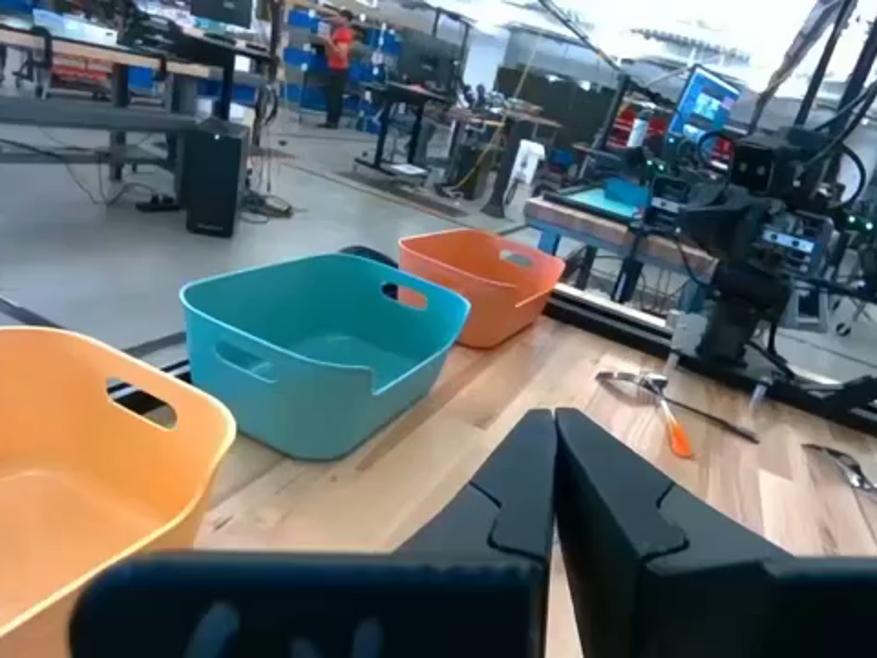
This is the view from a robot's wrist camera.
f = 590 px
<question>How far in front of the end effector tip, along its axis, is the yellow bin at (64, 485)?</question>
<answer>158 millimeters.</answer>
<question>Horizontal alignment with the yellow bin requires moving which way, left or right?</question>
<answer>Left.</answer>
